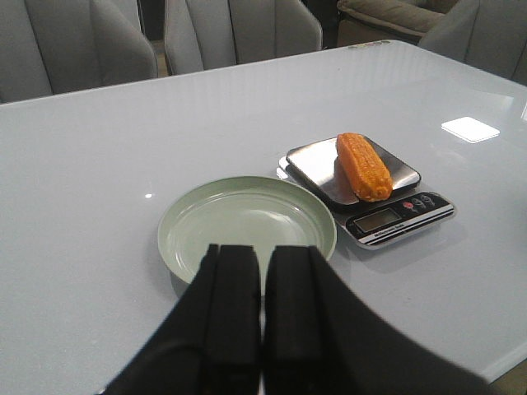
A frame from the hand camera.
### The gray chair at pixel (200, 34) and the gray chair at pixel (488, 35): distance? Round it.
0.80 meters

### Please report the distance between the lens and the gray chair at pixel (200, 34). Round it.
1.21 meters

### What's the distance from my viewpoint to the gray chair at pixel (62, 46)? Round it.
1.07 meters

